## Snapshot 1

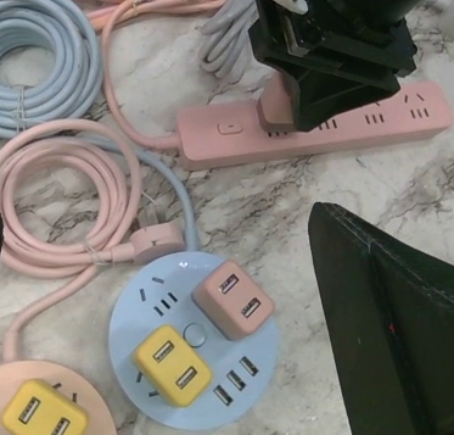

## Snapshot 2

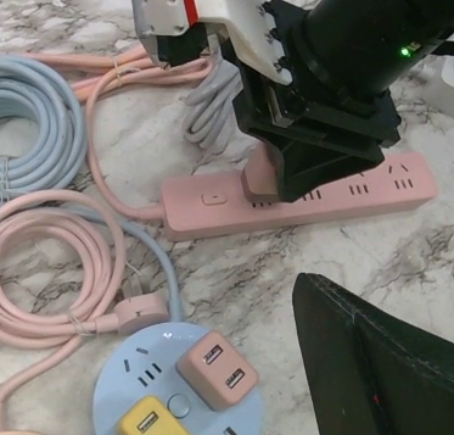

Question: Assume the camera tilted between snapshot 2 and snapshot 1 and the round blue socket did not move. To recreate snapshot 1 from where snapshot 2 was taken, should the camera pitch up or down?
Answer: down

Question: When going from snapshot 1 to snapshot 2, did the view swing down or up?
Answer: up

